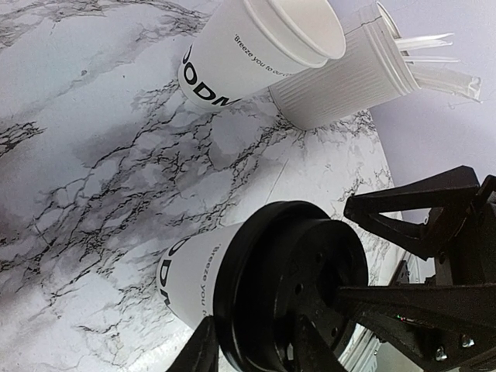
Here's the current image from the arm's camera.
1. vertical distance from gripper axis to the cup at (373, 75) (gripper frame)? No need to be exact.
up: 10 cm
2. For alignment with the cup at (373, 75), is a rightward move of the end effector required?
yes
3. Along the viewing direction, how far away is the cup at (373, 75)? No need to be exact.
21 cm
